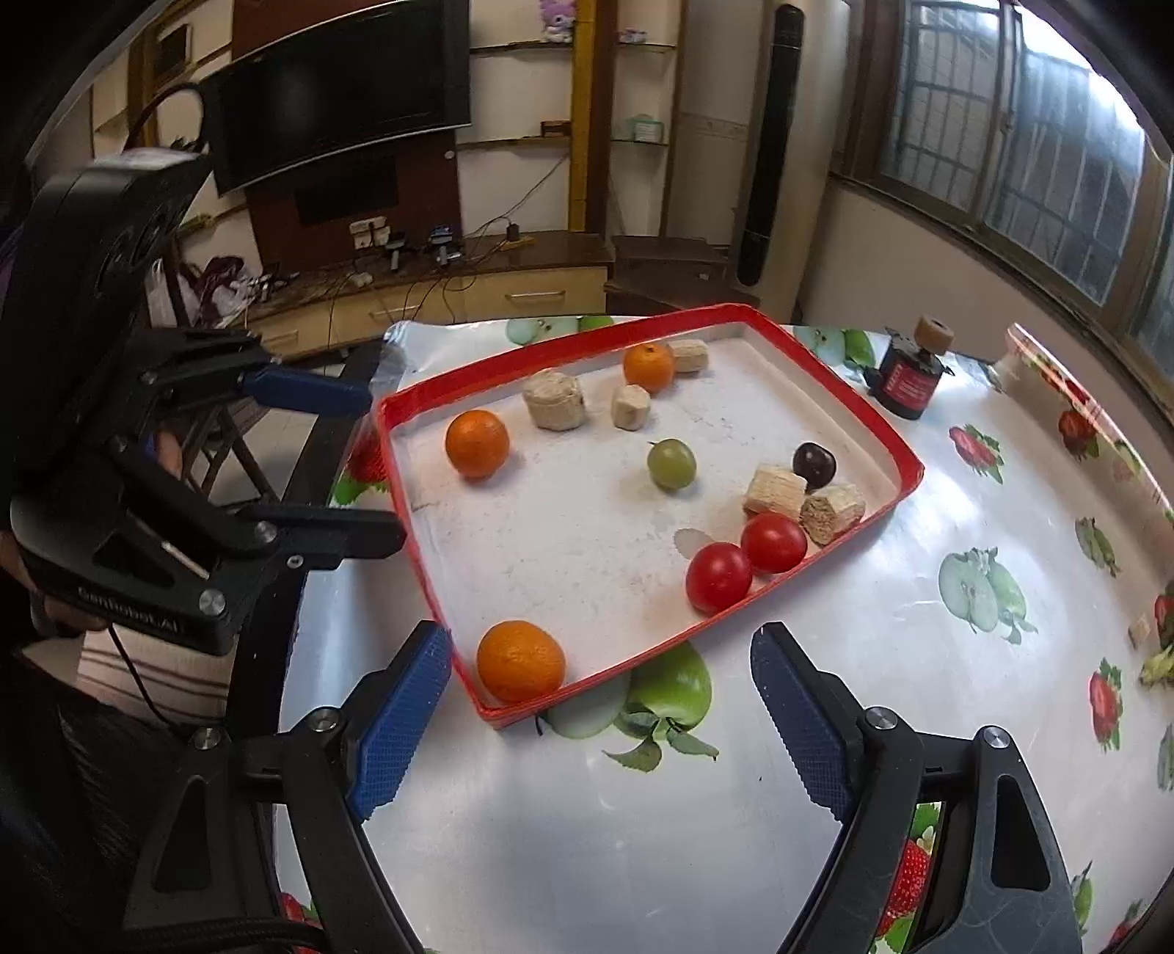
Question: distance camera the green fruit @ [672, 464]
1. 34.8 centimetres
2. 23.9 centimetres
Answer: 2.

Question: Jaw opening for the green fruit @ [672, 464]?
1. 1.0 centimetres
2. 2.6 centimetres
3. 1.6 centimetres
4. 0.6 centimetres
Answer: 2.

Question: How far is it from the green fruit @ [672, 464] over to the dark plum @ [813, 464]?
1. 8.8 centimetres
2. 16.2 centimetres
Answer: 1.

